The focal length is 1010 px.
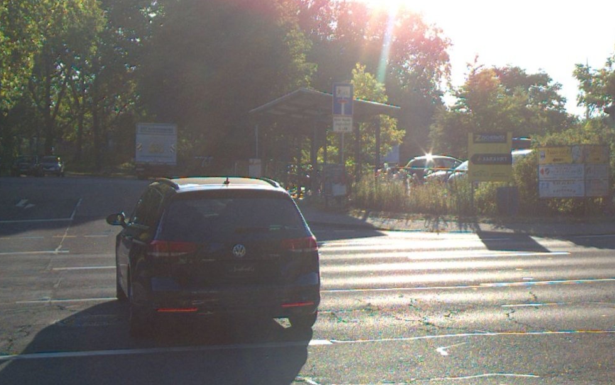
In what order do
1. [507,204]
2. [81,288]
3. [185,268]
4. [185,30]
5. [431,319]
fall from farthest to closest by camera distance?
1. [185,30]
2. [507,204]
3. [81,288]
4. [431,319]
5. [185,268]

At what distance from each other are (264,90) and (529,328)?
5488cm

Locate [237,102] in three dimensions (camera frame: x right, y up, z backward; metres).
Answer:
(-4.32, 5.35, -64.43)

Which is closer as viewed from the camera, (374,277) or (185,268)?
(185,268)

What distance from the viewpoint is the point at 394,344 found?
31.1ft

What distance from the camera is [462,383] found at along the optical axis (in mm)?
7536

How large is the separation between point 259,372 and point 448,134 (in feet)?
232

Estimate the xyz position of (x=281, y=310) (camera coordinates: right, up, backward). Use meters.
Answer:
(-0.22, -0.97, -8.87)

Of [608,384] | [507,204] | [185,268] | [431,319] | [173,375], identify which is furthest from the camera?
[507,204]

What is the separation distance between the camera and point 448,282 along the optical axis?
14461mm

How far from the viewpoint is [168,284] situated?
884cm

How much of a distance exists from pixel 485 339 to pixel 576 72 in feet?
70.8

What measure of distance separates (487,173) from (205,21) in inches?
1572

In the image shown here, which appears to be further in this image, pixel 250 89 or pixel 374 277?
pixel 250 89

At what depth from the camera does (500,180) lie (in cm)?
2661

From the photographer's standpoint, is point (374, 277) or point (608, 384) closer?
point (608, 384)

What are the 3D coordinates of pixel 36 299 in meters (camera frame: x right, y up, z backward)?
(-3.47, -1.31, -13.55)

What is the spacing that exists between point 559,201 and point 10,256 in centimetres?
1409

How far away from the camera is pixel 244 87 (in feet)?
217

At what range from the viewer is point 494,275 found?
1515 centimetres

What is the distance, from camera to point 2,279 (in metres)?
15.9

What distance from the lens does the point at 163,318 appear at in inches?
345

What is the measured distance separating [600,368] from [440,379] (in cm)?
134
